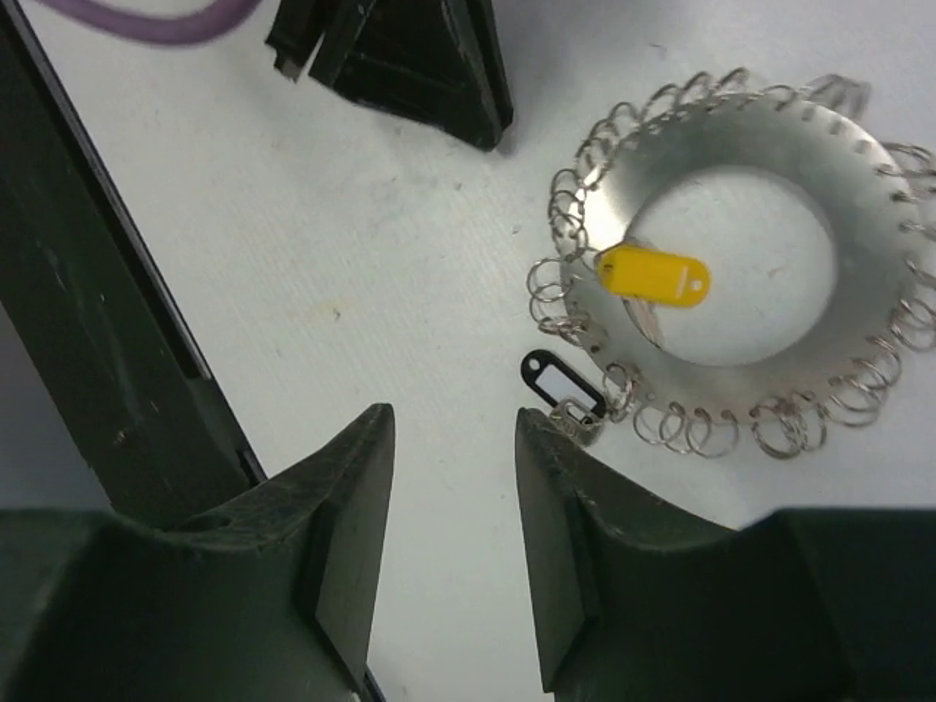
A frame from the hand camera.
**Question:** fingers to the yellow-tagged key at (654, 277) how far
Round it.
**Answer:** My estimate: 6 inches.

